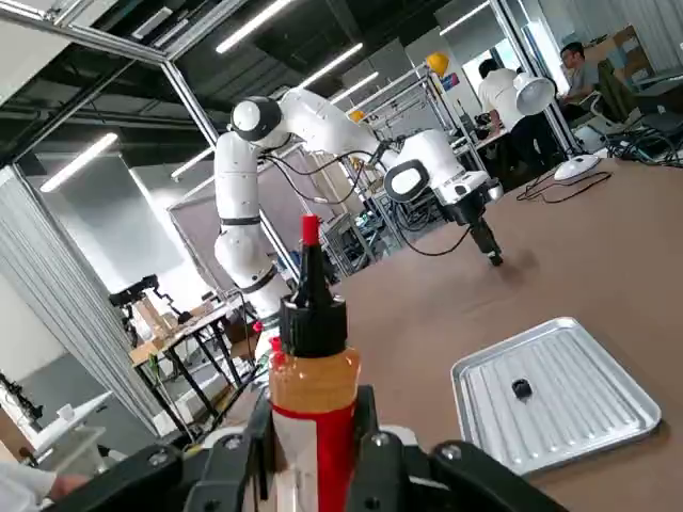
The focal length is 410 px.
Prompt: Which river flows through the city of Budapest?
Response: The Danube flows through Budapest.

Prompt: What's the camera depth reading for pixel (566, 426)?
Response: Its depth is about 442 mm.

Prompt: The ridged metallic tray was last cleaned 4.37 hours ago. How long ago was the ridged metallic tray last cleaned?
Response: The ridged metallic tray was last cleaned 4.37 hours ago.

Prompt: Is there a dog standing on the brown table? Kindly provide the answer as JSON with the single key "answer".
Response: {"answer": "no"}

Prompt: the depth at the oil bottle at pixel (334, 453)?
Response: 122 mm, roughly.

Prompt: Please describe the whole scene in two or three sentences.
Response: The scene is a tilted view of an indoor workspace with metal framing, a dark ceiling and bright strip lights. A white robotic arm extends over a brown table that holds a ridged metallic tray with a small black object in it, while a gripper in the foreground holds a bottle with a black cap and a red tip. People and various pieces of equipment are visible in the background.

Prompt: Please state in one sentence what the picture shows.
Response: The picture shows a black gripper holding a bottle with a red tip in front of a brown table, with a white robotic arm beyond it.

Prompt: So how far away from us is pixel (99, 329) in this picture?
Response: 3530 mm or so.

